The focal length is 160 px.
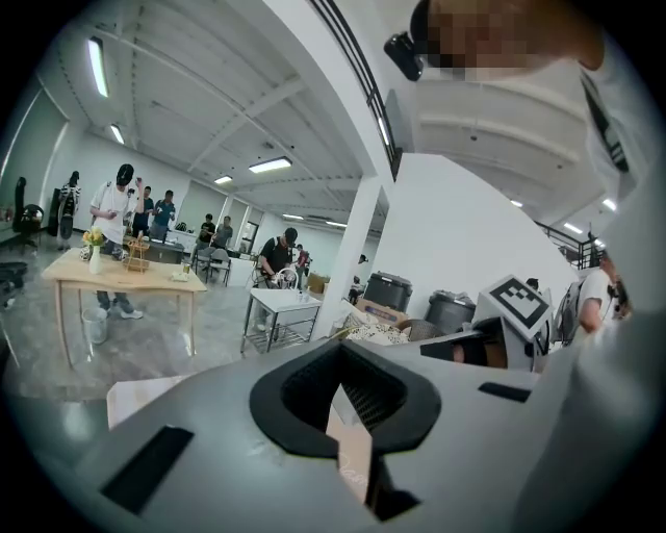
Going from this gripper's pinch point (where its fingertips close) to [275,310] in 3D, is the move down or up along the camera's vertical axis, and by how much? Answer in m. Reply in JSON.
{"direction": "down", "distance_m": 0.334}

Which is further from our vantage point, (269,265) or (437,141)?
(437,141)

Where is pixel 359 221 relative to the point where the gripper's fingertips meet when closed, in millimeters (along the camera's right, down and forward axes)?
(303, -620, 1877)

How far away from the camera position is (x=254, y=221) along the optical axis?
192.77 inches

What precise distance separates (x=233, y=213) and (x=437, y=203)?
5.60 m

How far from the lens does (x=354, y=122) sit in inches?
46.67

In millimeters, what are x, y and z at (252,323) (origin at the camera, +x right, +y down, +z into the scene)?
(-1305, 921, 2211)

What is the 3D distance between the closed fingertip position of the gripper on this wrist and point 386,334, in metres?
0.79

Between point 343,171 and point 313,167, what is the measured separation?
56.9 cm

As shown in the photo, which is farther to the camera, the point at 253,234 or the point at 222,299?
the point at 253,234

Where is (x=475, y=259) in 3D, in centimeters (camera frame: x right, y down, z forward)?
(220.0, -7.8, 200.0)

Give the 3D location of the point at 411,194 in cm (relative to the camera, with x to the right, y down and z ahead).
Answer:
(139.7, -130.1, 258.6)

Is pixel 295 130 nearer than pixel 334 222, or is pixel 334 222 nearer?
pixel 295 130

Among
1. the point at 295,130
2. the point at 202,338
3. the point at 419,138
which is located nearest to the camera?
the point at 202,338

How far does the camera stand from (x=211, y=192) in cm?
408.3

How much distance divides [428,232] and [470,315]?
4.908 ft

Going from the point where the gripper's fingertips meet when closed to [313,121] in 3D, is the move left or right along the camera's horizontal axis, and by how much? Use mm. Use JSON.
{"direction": "left", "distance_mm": 271}

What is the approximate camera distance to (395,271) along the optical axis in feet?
8.33

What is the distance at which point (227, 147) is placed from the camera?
2280mm

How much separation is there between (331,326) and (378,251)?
1.53m

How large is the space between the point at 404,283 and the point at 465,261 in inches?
50.18

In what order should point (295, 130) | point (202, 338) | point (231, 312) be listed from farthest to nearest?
1. point (231, 312)
2. point (295, 130)
3. point (202, 338)

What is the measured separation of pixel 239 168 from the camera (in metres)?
3.16

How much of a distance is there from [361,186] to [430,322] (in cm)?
196.6

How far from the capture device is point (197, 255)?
114.32 inches

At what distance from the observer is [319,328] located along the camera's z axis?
1.98 m

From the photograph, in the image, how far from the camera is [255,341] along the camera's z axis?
5.663ft
